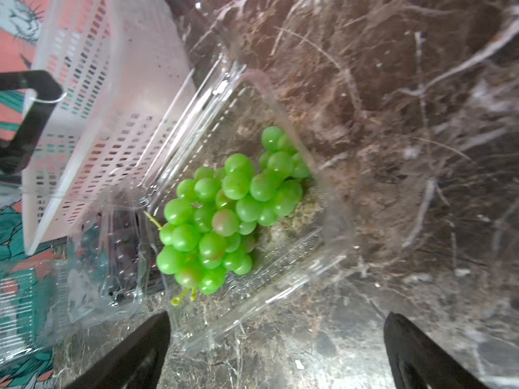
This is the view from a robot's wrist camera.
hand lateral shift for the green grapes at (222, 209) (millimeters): left 39
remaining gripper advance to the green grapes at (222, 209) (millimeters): 76
